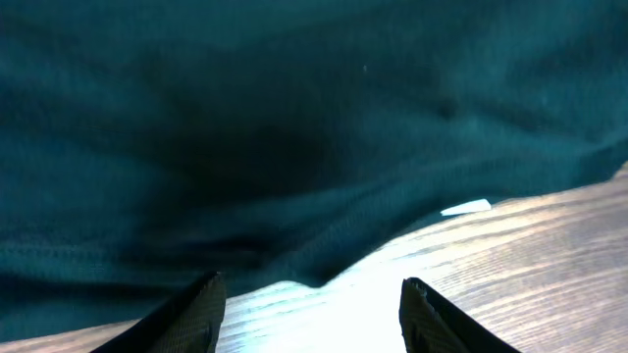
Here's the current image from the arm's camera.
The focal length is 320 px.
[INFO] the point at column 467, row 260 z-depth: 7.4 in
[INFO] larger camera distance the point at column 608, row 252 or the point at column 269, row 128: the point at column 608, row 252
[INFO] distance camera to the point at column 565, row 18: 7.0 in
